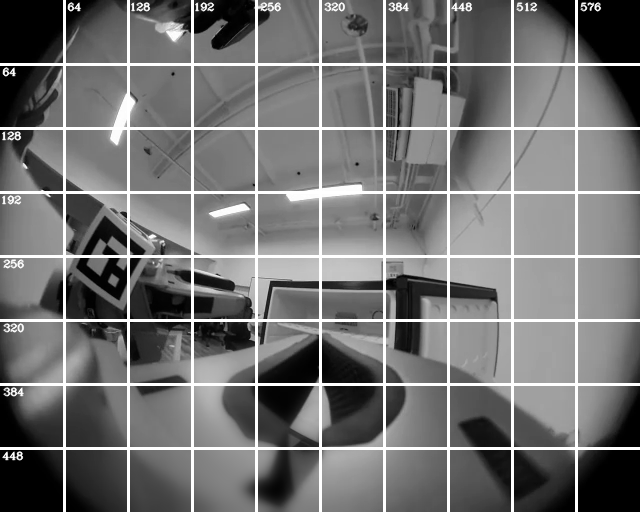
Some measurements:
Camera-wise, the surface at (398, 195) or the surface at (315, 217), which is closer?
the surface at (398, 195)
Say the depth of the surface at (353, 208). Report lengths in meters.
3.15 m
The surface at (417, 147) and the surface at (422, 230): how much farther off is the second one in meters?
1.60 m
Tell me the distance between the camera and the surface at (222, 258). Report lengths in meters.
4.44 m
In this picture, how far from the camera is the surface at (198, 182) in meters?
2.53 m
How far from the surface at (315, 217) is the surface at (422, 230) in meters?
2.44 m
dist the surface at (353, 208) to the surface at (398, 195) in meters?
1.00 m
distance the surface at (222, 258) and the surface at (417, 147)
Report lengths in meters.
5.51 m
